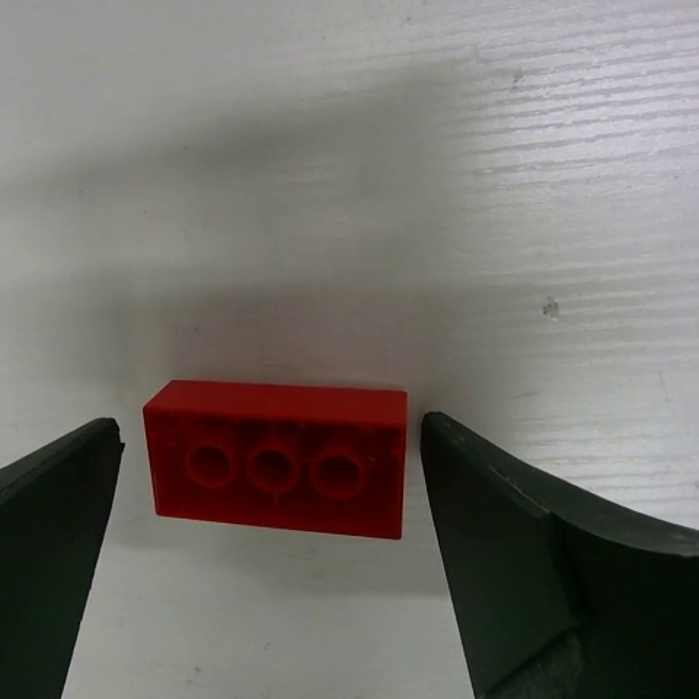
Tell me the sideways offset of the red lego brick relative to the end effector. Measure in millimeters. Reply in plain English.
4 mm to the right to line up with the red lego brick.
